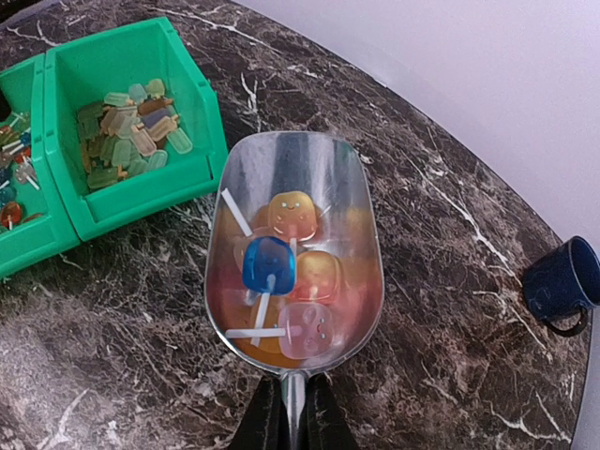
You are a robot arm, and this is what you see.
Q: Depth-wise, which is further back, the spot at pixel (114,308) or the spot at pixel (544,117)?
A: spot at pixel (544,117)
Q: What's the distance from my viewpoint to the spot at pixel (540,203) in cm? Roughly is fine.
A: 42
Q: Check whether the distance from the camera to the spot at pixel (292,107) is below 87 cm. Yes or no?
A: yes
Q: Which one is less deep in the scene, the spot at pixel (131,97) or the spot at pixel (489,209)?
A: spot at pixel (131,97)
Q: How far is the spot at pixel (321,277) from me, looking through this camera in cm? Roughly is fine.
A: 10
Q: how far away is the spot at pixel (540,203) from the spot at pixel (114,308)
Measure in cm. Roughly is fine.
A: 59
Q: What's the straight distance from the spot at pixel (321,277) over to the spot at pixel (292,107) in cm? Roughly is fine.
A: 31
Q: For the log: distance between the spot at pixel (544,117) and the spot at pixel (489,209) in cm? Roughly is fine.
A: 17
